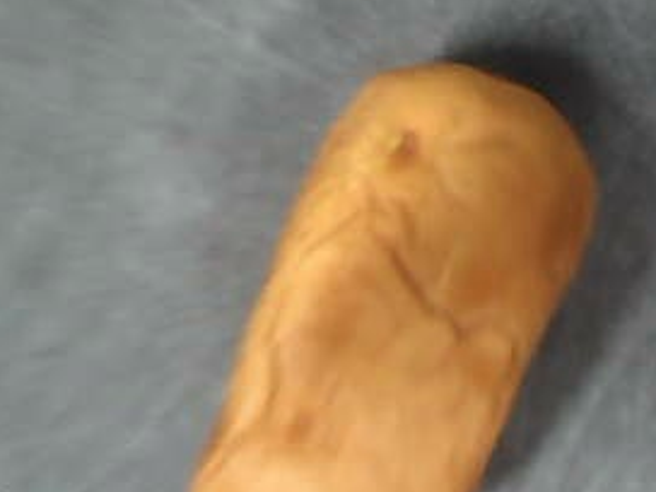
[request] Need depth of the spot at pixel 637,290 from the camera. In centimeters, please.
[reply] About 20.0 cm.
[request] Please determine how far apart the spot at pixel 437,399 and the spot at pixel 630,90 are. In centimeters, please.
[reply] ~7.4 cm
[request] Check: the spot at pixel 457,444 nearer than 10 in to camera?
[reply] Yes.
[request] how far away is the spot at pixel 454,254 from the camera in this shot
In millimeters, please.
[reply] About 163 mm.
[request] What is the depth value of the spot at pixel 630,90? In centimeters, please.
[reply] Roughly 19.8 cm.
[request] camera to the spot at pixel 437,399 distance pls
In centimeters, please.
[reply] 16.3 cm.
